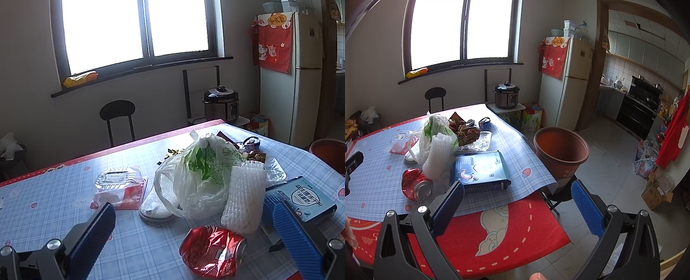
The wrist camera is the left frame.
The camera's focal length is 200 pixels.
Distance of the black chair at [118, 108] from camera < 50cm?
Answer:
No.
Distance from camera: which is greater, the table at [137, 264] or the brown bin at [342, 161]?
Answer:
The brown bin.
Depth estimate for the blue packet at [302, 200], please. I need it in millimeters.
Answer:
307mm.
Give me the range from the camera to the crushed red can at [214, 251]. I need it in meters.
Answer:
0.261m.
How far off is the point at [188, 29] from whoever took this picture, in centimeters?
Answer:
160.2cm.
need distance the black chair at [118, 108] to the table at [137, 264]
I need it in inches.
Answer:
41.8in.
